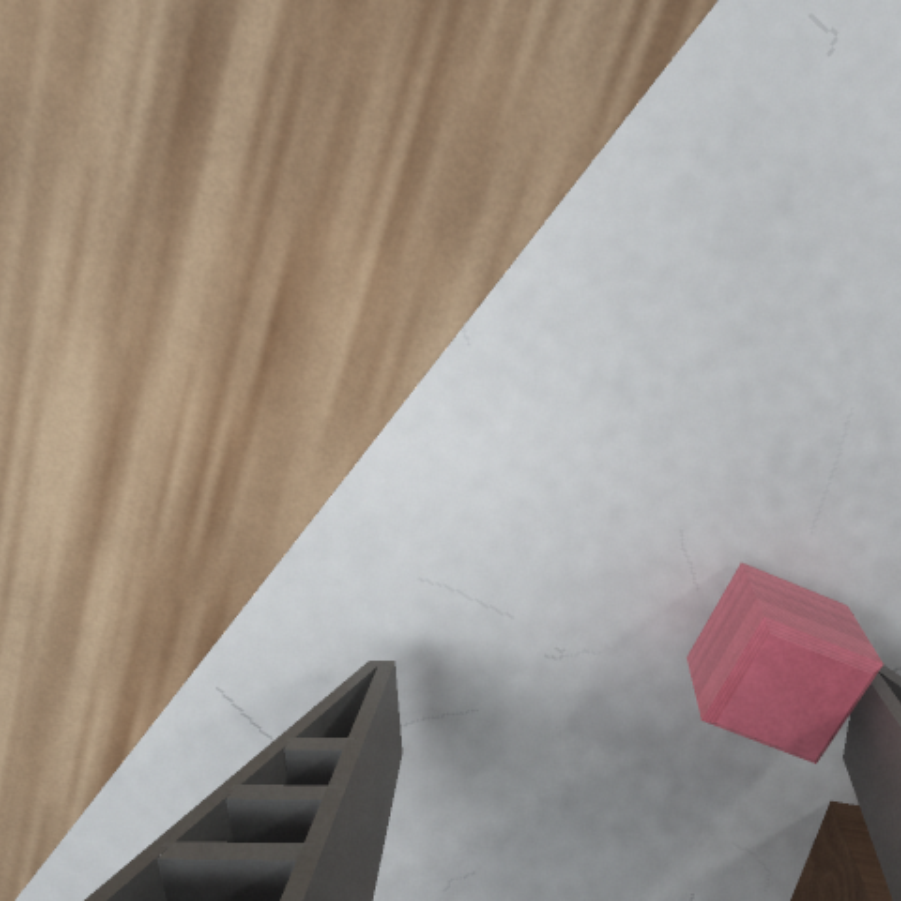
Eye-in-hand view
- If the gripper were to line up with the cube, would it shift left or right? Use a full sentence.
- In this image, the cube sits on the gripper's right.
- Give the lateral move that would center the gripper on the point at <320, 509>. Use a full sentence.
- The arm's lateral step to align the jaws with the point at <320, 509> is 1.8 inches left.
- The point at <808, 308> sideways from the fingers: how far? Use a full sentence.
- Taken left-right from the claw, the point at <808, 308> is located 1.0 inches right.
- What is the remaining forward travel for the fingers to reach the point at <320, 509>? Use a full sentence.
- Along the gripper's pointing direction, the point at <320, 509> lies ahead of the fingertips by 0.5 inches.
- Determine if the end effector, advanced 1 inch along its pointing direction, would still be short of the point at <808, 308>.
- no
